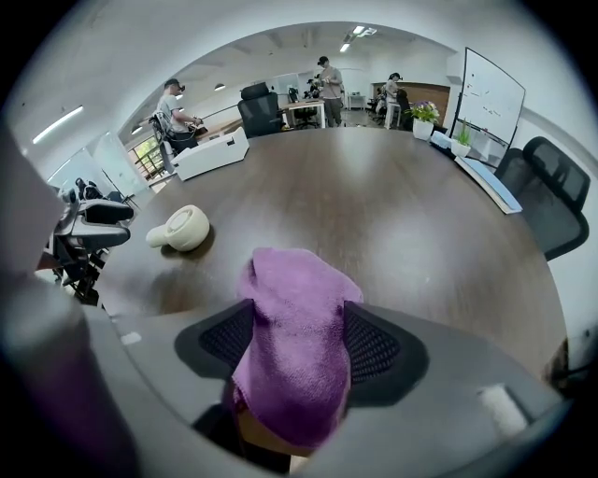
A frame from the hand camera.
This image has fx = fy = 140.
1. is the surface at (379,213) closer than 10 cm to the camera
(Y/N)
N.
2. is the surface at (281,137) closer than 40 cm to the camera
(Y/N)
N.
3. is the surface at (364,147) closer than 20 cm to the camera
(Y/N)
N.
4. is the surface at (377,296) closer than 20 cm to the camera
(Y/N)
Y.
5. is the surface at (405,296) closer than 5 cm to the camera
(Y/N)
N.
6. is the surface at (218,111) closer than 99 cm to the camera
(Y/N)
N.
